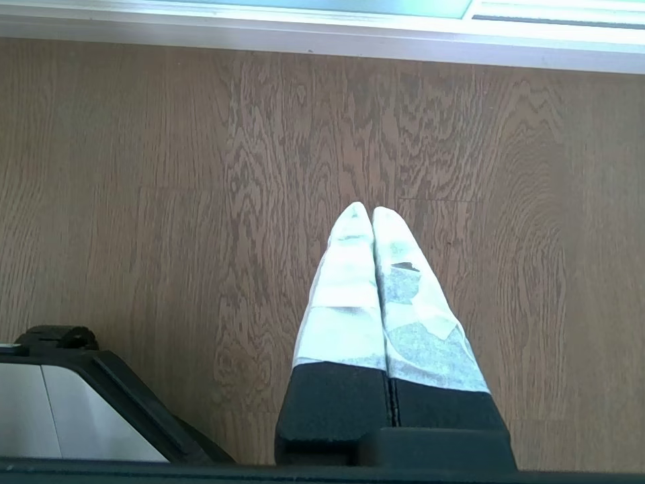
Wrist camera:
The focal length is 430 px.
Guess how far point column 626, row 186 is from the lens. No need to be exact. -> 26 in from the camera.
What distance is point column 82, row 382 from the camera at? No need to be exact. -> About 17 in.
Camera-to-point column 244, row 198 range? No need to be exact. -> It's about 26 in away.
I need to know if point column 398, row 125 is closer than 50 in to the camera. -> yes
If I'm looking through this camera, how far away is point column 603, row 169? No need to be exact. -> Point column 603, row 169 sits about 26 in away.
